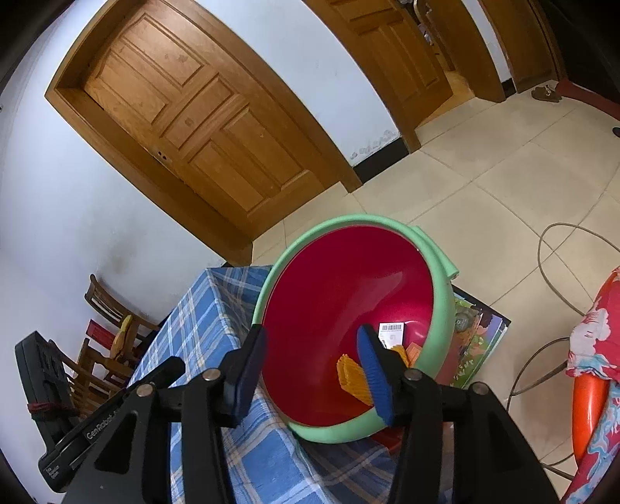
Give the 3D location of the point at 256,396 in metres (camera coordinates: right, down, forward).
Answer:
(-0.051, 0.119, 0.198)

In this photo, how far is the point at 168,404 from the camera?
6.4 cm

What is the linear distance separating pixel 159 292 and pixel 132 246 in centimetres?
45.0

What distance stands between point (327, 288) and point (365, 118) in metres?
1.087

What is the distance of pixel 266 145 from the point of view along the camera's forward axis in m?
1.265

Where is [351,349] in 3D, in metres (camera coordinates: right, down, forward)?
(0.075, 0.147, 0.419)

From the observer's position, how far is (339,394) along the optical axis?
1.093 ft

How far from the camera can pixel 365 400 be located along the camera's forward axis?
32.9cm

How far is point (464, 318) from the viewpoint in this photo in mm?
352

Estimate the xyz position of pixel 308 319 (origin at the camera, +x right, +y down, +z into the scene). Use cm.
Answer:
(-0.4, 7.7, 36.1)

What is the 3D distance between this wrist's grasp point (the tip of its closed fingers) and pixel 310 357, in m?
0.249

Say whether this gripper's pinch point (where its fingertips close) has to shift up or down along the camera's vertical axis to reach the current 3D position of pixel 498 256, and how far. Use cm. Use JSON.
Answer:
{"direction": "up", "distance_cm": 8.1}

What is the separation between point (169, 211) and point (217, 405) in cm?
143.9

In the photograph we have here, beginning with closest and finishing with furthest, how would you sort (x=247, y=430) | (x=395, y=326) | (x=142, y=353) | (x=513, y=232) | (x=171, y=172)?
(x=247, y=430), (x=395, y=326), (x=513, y=232), (x=171, y=172), (x=142, y=353)

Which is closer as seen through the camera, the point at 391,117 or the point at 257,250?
the point at 391,117

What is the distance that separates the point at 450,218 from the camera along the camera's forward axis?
803mm

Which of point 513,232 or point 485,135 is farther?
point 485,135

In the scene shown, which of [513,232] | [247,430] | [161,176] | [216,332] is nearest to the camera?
[247,430]

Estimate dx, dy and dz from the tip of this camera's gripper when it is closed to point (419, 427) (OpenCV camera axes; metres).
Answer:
(0.030, 0.009, -0.077)

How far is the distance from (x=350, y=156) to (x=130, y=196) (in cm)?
130.6

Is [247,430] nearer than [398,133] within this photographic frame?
Yes

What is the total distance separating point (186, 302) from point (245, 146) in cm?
115.1

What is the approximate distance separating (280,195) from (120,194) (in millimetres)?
1058

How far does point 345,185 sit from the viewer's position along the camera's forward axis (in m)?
1.293

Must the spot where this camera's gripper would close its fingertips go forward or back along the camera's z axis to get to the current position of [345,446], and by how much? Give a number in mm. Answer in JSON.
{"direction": "forward", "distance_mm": 66}

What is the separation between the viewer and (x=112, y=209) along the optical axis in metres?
1.081

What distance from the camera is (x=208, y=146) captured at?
1212 mm
